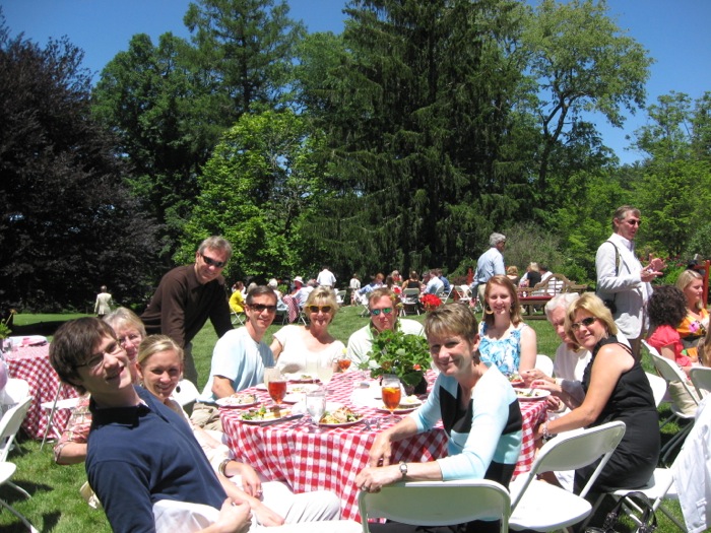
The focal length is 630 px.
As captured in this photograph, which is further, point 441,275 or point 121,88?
point 121,88

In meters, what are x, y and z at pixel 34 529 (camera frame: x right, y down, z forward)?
(-2.07, 1.69, 4.03)

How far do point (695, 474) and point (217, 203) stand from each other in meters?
32.1

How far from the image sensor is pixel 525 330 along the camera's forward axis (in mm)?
4680

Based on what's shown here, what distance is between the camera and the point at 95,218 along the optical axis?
812 inches

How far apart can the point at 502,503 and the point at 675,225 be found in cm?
2546

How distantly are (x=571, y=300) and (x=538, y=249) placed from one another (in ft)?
72.2

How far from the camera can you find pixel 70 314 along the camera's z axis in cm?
3241

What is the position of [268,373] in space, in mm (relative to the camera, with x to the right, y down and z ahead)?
(-476, 585, 3430)

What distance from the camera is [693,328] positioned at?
19.0 ft

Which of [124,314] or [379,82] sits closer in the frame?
[124,314]

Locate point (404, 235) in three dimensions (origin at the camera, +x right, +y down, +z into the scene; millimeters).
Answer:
(2232, -1427, 28328)

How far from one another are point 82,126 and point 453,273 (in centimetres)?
1621

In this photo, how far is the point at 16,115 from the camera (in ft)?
60.5

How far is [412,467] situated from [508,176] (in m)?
29.1

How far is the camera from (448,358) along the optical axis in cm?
260

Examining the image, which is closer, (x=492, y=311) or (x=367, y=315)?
(x=492, y=311)

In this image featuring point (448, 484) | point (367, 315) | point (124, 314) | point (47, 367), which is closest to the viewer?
point (448, 484)

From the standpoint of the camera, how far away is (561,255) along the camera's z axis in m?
26.5

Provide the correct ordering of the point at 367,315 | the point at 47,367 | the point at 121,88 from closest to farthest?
the point at 47,367
the point at 367,315
the point at 121,88

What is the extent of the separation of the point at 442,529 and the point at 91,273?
19.8 meters

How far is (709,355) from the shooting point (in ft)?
14.7

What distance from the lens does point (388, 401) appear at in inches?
125
